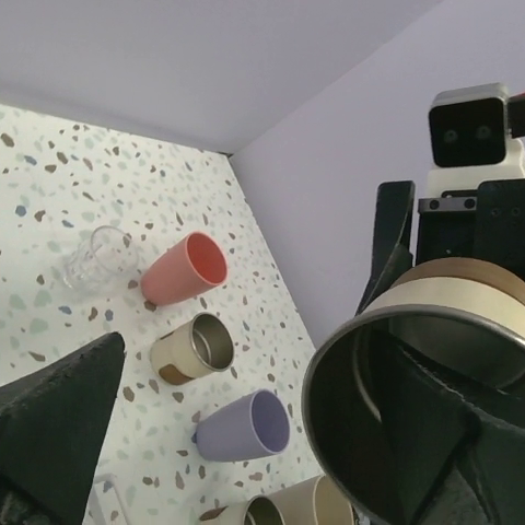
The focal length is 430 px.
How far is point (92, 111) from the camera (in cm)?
64.9
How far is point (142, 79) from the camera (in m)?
0.641
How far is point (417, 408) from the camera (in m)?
0.102
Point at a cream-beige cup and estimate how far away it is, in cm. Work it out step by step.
Pixel: (184, 350)
Edge pixels: (151, 362), (229, 336)
Span in pixels = √((229 − 151)² + (362 − 336)²) = 82 px
Real span ≈ 10.6 cm
Depth = focal length × real span ÷ span in pixels = 430 × 10.6 ÷ 82 = 55.6 cm
